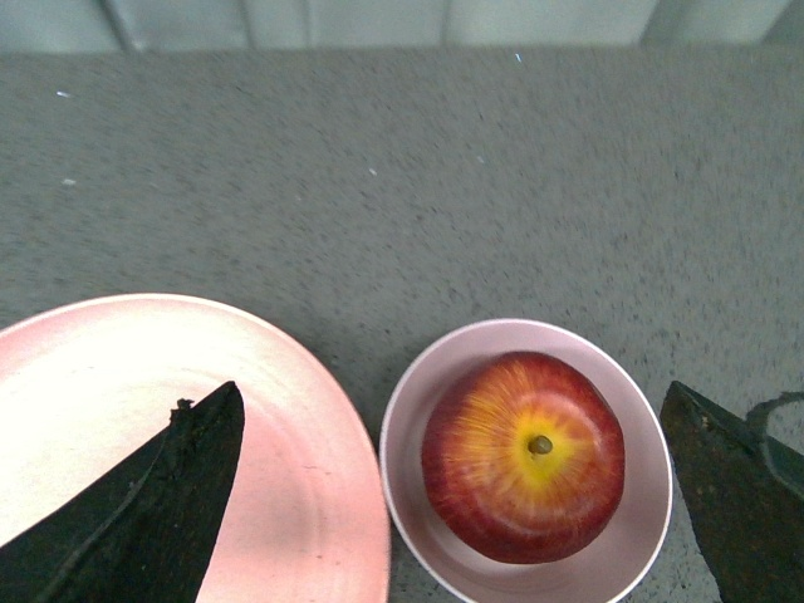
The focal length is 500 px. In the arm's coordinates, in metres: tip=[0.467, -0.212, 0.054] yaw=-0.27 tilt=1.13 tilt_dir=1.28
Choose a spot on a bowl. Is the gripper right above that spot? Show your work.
Bowl: at (601, 572)
Spot straight below the gripper: (409, 521)
Offset right in the image: about 0.080 m
Offset up in the image: about -0.015 m
Image right, in the arm's axes = (cos(yaw), sin(yaw)) = (cos(-0.27), sin(-0.27)) = (0.964, -0.267)
Image up, in the arm's axes = (-sin(yaw), cos(yaw)) = (0.267, 0.964)
Move = offset right * image right + offset up * image up = 0.080 * (0.964, -0.267) + (-0.015) * (0.267, 0.964) = (0.073, -0.036) m
Goal = tip + move = (0.467, -0.212) + (0.073, -0.036) = (0.540, -0.248) m
Distance to move = sqrt(0.073^2 + (-0.036)^2) = 0.081 m
Lined up (within 0.02 m)? 0.081 >= 0.02, so no
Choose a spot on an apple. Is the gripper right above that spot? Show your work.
Apple: at (523, 451)
Spot straight below the gripper: (409, 521)
Offset right in the image: about 0.040 m
Offset up in the image: about 0.018 m
Image right, in the arm's axes = (cos(yaw), sin(yaw)) = (cos(-0.27), sin(-0.27)) = (0.964, -0.267)
Image up, in the arm's axes = (-sin(yaw), cos(yaw)) = (0.267, 0.964)
Move = offset right * image right + offset up * image up = 0.040 * (0.964, -0.267) + 0.018 * (0.267, 0.964) = (0.043, 0.007) m
Goal = tip + move = (0.467, -0.212) + (0.043, 0.007) = (0.510, -0.205) m
Distance to move = sqrt(0.043^2 + 0.007^2) = 0.044 m
Lined up (within 0.02 m)? 0.044 >= 0.02, so no
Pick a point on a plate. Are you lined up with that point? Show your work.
Plate: at (96, 371)
Spot straight below the gripper: (409, 521)
Offset right in the image: about -0.150 m
Offset up in the image: about 0.069 m
Image right, in the arm's axes = (cos(yaw), sin(yaw)) = (cos(-0.27), sin(-0.27)) = (0.964, -0.267)
Image up, in the arm's axes = (-sin(yaw), cos(yaw)) = (0.267, 0.964)
Move = offset right * image right + offset up * image up = -0.150 * (0.964, -0.267) + 0.069 * (0.267, 0.964) = (-0.126, 0.107) m
Goal = tip + move = (0.467, -0.212) + (-0.126, 0.107) = (0.341, -0.105) m
Distance to move = sqrt((-0.126)^2 + 0.107^2) = 0.165 m
Lined up (within 0.02 m)? 0.165 >= 0.02, so no
